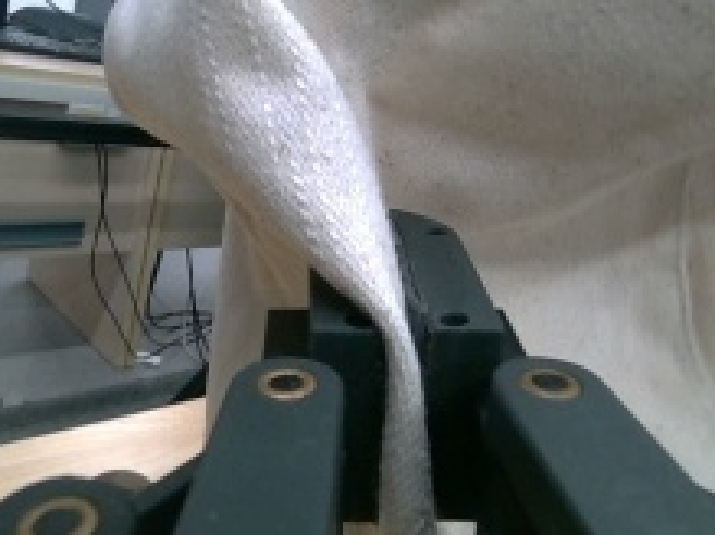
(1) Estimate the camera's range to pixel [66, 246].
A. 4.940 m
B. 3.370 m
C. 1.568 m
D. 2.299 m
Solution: C. 1.568 m
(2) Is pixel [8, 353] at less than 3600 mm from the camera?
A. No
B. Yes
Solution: B. Yes
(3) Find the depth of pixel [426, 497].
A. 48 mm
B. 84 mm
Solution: B. 84 mm
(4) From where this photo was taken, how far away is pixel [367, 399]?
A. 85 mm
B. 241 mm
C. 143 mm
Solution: A. 85 mm
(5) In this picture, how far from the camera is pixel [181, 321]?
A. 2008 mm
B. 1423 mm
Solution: A. 2008 mm
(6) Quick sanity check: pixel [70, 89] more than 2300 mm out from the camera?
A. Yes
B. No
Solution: B. No
